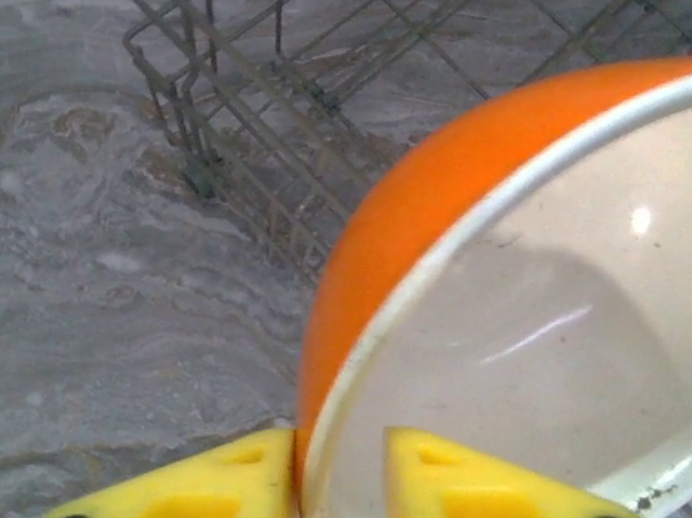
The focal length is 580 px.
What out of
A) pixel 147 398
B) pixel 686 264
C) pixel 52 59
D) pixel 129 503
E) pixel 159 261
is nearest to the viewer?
pixel 129 503

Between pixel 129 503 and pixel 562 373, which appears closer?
pixel 129 503

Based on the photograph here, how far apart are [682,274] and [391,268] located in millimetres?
96

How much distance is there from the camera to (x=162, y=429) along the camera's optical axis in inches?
16.44

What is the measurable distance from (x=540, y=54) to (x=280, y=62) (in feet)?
0.805

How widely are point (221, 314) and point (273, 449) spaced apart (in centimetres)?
37.4

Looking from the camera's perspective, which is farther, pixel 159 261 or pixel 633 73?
pixel 159 261

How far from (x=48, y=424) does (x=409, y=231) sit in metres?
0.415

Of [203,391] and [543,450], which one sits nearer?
[543,450]

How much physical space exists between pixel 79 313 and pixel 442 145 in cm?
40.9

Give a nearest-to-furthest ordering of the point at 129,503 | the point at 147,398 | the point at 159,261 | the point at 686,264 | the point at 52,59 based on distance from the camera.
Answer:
the point at 129,503, the point at 686,264, the point at 147,398, the point at 159,261, the point at 52,59

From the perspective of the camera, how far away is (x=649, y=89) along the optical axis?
0.071m

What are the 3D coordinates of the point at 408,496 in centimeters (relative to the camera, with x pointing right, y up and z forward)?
(0.7, -2.8, 6.9)

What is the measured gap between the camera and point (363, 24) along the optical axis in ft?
1.744

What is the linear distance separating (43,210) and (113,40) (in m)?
0.164

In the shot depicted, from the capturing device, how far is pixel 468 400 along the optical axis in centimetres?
14.4

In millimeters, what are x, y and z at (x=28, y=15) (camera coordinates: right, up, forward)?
(-277, 213, 492)

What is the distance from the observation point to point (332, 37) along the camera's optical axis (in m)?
0.523

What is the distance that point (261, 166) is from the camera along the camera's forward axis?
1.579ft

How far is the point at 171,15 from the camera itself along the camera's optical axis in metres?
0.510

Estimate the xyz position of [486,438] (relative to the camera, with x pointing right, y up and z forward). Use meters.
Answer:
(0.035, -0.045, 0.146)

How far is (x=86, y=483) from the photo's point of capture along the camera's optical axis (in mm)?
402

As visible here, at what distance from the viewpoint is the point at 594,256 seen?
0.452 feet
